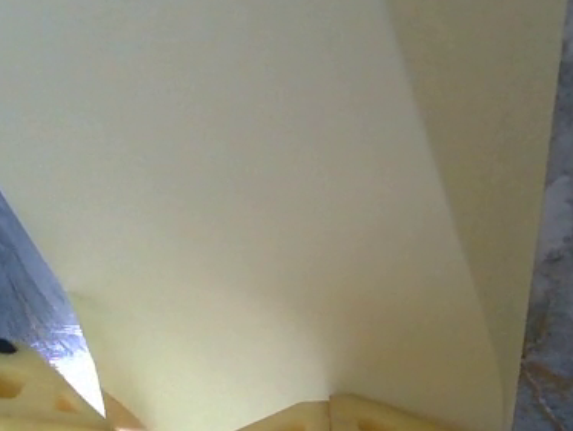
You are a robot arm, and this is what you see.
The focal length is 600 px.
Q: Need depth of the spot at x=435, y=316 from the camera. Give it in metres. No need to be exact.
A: 0.08 metres.
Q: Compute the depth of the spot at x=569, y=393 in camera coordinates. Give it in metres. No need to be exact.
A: 0.07 metres.
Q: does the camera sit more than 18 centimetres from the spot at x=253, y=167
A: No.
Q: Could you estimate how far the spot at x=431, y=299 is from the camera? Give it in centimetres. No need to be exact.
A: 7 centimetres.
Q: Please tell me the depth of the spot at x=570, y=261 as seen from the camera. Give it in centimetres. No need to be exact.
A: 6 centimetres.
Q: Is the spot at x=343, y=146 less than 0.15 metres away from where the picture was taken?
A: Yes.
